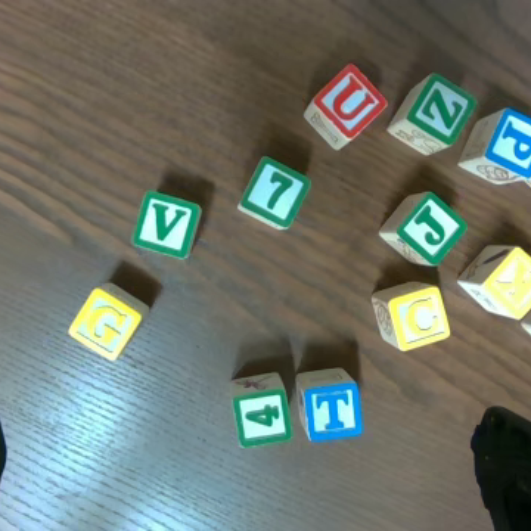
How long is a straight line from the fingertips to the yellow-edged wooden cube near [505, 279]?
(A) 0.400 m
(B) 1.252 m
(C) 0.226 m
(D) 0.707 m
C
Would the gripper have to move left or right to meet the B-sided cube near [424, 229]?
(A) right
(B) left
A
how far forward must the claw go to be level with the yellow cube near [111, 314]
(A) 0.064 m
(B) 0.097 m
(C) 0.226 m
(D) 0.148 m
D
How far to the left or right of where the gripper is pointing is the yellow cube near [111, 314]?
(A) 0.066 m to the right
(B) 0.066 m to the left
B
